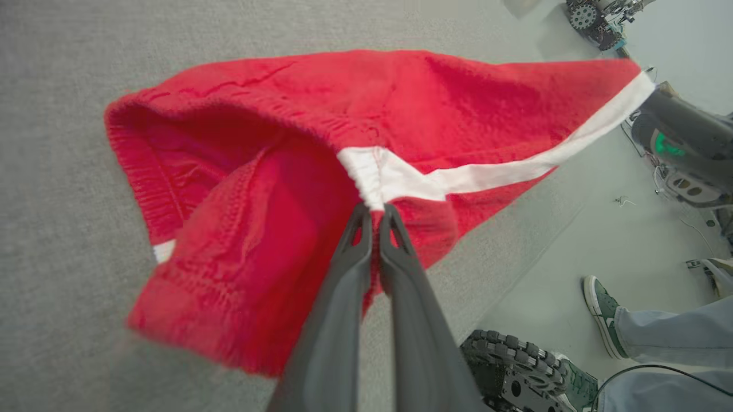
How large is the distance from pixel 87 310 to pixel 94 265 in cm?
1.9

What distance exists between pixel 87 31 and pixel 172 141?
0.082m

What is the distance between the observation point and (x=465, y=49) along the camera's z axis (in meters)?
0.364

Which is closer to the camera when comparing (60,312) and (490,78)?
(60,312)

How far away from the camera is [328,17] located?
0.251m

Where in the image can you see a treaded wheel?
[523, 356]

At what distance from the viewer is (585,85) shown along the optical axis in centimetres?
18.0

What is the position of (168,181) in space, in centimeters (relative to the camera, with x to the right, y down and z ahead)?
(-10.6, -0.9, 14.7)

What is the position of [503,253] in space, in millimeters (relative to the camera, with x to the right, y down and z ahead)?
(145, 59, 294)

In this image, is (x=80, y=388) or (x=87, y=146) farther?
(x=87, y=146)

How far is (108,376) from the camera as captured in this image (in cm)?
11.2

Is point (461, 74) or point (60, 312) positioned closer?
point (60, 312)

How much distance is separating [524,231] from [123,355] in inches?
14.34

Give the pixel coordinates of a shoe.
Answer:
[599,309]

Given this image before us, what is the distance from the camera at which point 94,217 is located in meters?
0.124

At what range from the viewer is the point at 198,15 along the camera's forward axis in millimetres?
184

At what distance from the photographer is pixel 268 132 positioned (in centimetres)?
14.0

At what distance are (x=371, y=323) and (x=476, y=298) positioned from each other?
0.122 meters

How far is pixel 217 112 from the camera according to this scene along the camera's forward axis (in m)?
0.134
